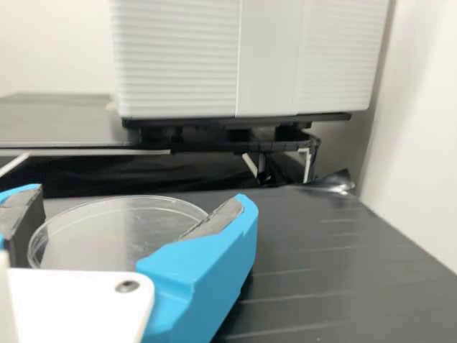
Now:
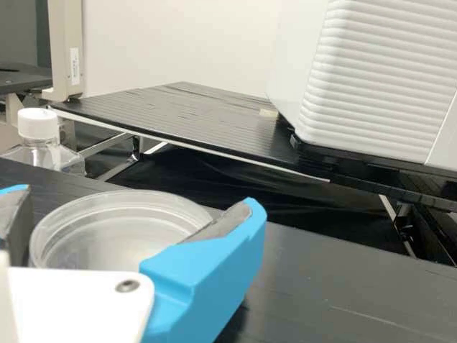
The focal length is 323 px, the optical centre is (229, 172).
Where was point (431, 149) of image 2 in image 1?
[236, 101]
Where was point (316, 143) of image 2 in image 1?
[134, 117]
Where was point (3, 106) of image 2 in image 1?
out of view
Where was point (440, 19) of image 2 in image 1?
out of view
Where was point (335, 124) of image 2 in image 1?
[147, 97]
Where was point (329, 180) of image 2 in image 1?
[170, 151]
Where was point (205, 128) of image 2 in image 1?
[38, 133]
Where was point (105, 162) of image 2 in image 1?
out of view
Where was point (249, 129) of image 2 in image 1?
[93, 124]
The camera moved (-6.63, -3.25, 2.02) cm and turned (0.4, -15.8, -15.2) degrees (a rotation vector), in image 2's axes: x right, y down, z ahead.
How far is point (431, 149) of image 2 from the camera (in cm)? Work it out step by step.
Match in image 1: (236, 101)
Lens distortion: small
With the camera's turn undone = (236, 101) rotated by (-0.4, 15.8, 15.2) degrees = (346, 116)
Shift in x = 346 - 431 = -85 px
Pixels from centre = 346 - 229 = 117 px
Depth = (focal length * move right - pixels from centre * move ahead) / shift = (323 * (-6.63) - 117 * 2.02) / (-85) = (-2141.49 - 236.34) / (-85) = -2377.83 / (-85) = 28.0 cm
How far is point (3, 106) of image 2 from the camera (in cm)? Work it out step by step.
Match in image 1: out of view, so can't triangulate
Depth ~ 38.6 cm
